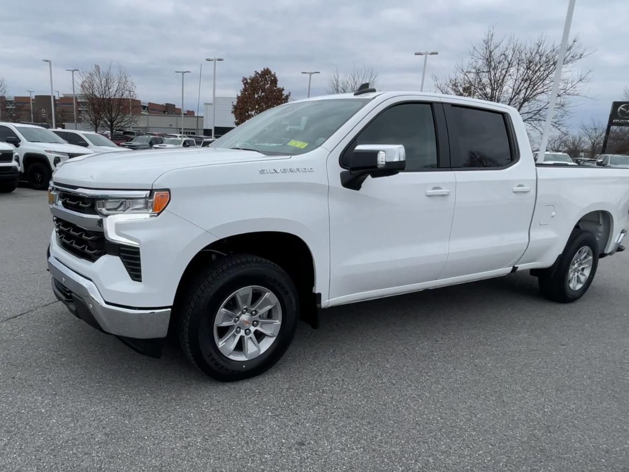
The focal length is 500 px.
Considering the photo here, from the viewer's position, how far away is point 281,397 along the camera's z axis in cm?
307

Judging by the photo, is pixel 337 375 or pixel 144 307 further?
pixel 337 375

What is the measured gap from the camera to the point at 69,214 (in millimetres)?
3069

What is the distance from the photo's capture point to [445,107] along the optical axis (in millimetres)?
3987

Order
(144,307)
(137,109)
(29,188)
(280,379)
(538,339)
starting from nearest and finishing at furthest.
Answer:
(144,307) → (280,379) → (538,339) → (29,188) → (137,109)

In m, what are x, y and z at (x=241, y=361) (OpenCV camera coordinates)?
(-0.46, 0.79, 3.18)

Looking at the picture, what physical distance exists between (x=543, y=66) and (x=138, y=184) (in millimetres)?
23736

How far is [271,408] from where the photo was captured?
9.64 feet

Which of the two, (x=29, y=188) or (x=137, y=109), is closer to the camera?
(x=29, y=188)

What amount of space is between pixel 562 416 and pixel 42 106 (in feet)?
283

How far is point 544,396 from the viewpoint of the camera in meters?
3.16

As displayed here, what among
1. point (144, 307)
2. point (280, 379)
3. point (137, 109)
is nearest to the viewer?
point (144, 307)

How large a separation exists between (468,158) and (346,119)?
1197 mm

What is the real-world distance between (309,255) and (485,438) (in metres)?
1.51

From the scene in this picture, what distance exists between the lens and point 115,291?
276 centimetres

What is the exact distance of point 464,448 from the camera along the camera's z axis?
8.54ft

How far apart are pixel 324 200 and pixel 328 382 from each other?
119cm

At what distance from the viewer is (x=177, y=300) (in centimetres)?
308

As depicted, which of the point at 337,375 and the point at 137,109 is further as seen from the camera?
the point at 137,109

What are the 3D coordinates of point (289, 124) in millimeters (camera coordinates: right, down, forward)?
(-191, -869, 3909)

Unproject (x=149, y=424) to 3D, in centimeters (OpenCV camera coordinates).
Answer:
(-89, 102, 275)

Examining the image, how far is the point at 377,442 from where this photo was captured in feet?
8.61

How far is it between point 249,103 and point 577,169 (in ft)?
127
